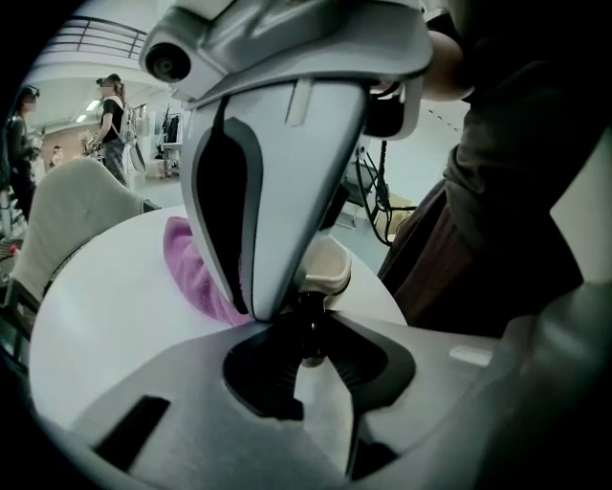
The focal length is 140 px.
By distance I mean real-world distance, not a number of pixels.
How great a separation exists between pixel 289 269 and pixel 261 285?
0.020 metres

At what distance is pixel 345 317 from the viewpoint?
0.243 feet

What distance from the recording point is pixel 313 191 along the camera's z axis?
1.82 inches

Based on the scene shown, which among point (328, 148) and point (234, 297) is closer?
point (328, 148)

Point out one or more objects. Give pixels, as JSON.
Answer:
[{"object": "mug", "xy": [327, 273]}]

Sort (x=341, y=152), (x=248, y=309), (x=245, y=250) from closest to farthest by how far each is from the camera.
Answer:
(x=341, y=152) → (x=245, y=250) → (x=248, y=309)

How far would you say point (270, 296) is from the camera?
7.1 cm

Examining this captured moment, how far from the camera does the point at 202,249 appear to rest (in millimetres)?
84

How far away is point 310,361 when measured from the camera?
0.254ft

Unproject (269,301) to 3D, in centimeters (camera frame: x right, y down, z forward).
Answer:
(-2.3, 3.4, 7.4)

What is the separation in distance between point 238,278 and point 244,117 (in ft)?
0.313

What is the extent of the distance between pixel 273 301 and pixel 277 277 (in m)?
0.021

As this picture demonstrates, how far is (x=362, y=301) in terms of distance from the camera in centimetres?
19.6

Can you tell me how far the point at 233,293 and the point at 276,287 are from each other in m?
0.044

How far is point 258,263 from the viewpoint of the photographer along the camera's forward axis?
0.062 meters

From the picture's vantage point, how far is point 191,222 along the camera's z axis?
0.272ft

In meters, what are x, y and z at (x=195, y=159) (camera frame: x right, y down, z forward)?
(-0.064, -0.044, 0.060)

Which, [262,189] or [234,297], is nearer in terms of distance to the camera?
[262,189]
